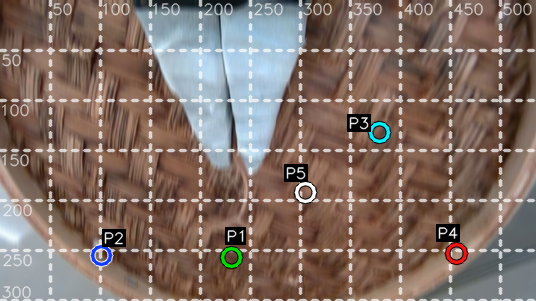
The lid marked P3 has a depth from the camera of 14.5 centimetres.
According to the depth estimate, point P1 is 18.2 centimetres from the camera.
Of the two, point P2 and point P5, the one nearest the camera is point P5.
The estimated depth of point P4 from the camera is 16.7 centimetres.
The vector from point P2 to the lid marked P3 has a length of 17.4 centimetres.
